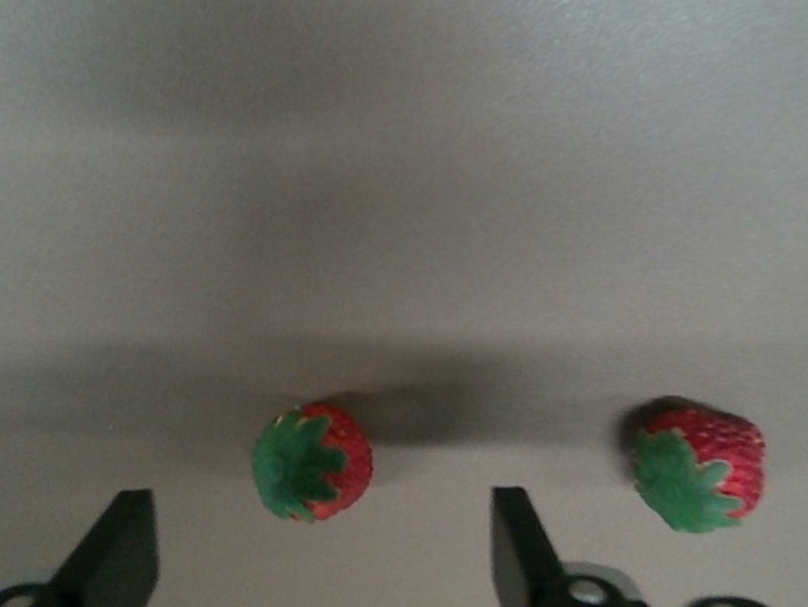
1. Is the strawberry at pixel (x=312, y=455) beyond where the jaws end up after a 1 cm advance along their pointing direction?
yep
